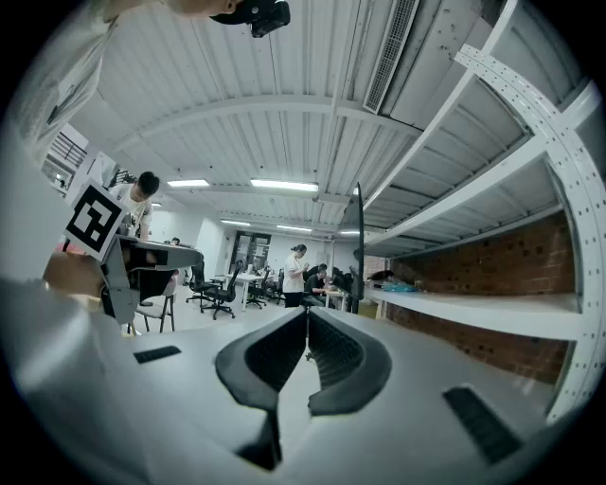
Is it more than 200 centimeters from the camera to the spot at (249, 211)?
Yes

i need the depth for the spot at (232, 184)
307.7 centimeters

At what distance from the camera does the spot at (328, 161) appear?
212.6 centimeters

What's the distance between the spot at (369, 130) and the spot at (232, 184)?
303.0 centimeters

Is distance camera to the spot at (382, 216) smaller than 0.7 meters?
No

